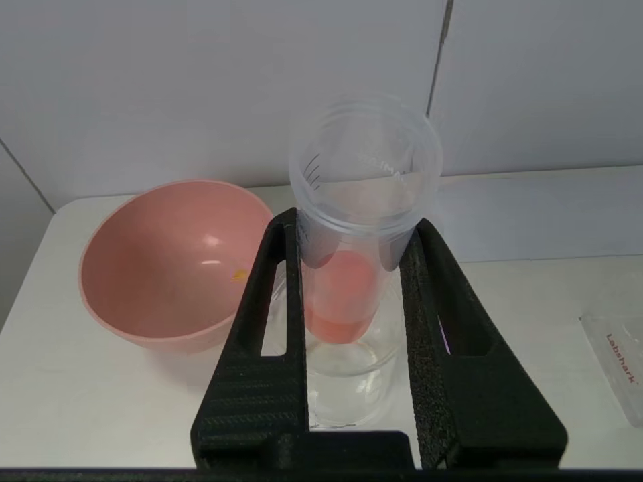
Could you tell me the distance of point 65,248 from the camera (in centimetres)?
42.0

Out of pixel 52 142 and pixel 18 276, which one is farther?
pixel 18 276

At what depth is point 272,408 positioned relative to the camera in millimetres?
71

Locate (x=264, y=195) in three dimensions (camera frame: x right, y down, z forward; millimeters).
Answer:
(-61, -48, 457)

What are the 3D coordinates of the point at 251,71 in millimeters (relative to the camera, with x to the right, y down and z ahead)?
(-59, -143, 360)

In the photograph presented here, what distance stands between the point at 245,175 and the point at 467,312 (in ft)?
1.278

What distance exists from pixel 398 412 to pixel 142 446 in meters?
0.187

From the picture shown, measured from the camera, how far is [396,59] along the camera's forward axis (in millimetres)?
362

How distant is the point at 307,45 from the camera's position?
34.6 cm

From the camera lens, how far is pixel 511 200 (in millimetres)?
435

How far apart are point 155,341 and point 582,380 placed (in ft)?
1.022

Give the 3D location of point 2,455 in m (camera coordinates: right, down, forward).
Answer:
(-0.232, 0.156, 0.306)

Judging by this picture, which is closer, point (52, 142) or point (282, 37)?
point (282, 37)

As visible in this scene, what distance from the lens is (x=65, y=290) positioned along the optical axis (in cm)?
39.0

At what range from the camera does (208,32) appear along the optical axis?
33.2 centimetres

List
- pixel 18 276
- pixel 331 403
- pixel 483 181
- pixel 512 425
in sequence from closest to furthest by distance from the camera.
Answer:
pixel 512 425 → pixel 331 403 → pixel 483 181 → pixel 18 276

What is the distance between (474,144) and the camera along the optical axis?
44.2 cm

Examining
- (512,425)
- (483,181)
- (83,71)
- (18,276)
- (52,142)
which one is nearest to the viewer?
(512,425)

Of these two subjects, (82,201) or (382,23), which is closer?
(382,23)

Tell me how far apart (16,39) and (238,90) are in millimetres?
172

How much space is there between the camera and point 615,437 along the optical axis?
30.4 cm

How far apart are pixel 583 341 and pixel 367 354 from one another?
173 millimetres

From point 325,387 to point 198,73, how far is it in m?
0.275
